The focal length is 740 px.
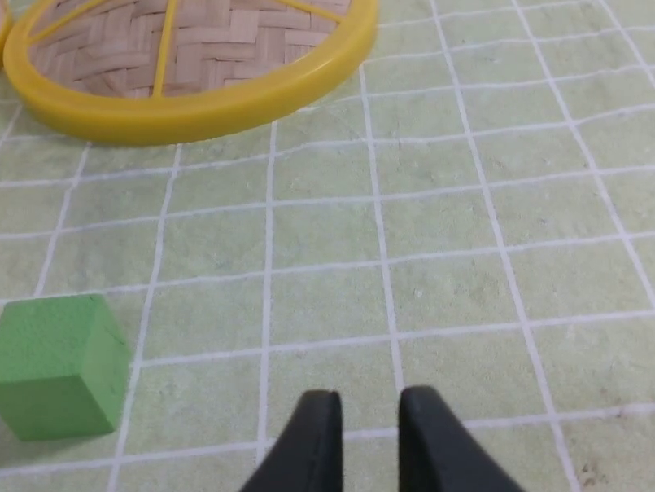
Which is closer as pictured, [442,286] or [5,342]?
[5,342]

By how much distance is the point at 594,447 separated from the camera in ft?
0.77

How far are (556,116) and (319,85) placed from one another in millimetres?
122

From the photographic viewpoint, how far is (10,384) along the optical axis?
0.24 meters

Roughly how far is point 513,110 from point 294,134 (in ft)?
0.36

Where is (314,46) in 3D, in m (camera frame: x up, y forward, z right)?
(0.108, 0.399, -0.007)

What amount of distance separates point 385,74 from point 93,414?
0.799ft

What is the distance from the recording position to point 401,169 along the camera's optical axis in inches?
13.58

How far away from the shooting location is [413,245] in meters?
0.31

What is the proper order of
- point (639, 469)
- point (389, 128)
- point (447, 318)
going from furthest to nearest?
point (389, 128) → point (447, 318) → point (639, 469)

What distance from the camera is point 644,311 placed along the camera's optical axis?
27.0 cm

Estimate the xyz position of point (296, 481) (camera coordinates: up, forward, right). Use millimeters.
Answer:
(-27, 86, -4)

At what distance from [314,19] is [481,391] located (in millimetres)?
248

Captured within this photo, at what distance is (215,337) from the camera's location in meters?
0.28

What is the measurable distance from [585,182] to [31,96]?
287 millimetres

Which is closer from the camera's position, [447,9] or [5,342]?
[5,342]

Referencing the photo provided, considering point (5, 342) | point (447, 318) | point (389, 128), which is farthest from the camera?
point (389, 128)

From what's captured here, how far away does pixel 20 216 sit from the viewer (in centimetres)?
35.1

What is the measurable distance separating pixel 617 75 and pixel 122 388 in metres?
0.29

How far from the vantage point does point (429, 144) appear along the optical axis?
1.171 ft

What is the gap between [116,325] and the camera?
0.882 ft

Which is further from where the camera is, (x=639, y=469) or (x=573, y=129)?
(x=573, y=129)

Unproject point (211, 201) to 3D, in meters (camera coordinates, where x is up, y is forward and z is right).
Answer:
(0.021, 0.344, -0.054)
